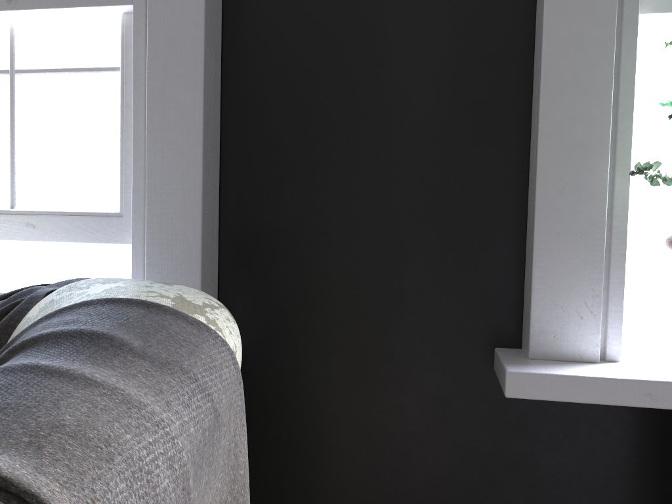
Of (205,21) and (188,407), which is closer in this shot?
(188,407)

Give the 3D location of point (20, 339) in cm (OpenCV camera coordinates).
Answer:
(-45, 11, 83)

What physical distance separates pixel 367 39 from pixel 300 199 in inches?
20.3

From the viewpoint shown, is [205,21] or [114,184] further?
[114,184]

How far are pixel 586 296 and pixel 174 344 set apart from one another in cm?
116

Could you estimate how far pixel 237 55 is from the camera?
1.80 meters

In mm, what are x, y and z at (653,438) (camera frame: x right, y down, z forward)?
(897, 492, 1642)

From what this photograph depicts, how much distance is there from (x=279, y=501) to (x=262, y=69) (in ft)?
4.44

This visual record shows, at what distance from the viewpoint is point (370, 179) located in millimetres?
1749

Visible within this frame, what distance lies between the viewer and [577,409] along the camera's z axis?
168 cm

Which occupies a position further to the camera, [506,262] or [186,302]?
[506,262]

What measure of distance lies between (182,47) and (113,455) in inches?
56.0

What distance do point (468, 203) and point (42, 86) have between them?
1413 millimetres

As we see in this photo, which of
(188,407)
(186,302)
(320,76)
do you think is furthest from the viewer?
(320,76)

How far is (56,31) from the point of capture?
1.87m

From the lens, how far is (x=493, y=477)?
1726 millimetres

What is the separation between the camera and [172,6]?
5.53 ft

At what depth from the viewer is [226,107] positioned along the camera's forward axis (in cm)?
182

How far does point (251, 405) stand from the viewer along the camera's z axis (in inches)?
72.8

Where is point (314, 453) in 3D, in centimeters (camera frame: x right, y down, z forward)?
(-7, 59, 182)

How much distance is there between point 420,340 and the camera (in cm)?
174

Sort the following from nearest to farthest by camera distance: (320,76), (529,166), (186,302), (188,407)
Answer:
1. (188,407)
2. (186,302)
3. (529,166)
4. (320,76)

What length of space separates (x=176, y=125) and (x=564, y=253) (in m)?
1.14
